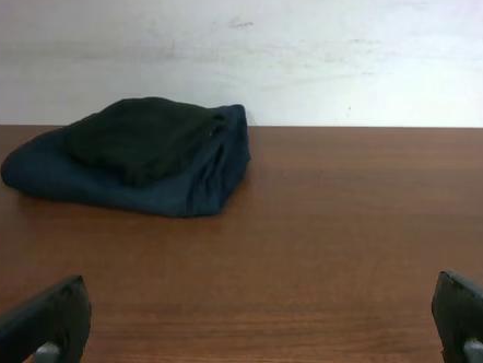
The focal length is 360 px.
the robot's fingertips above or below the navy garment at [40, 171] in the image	below
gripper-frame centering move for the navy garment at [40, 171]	0.26 meters to the left, 0.11 meters down
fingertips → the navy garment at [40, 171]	0.41 meters
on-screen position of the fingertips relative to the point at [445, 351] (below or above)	above
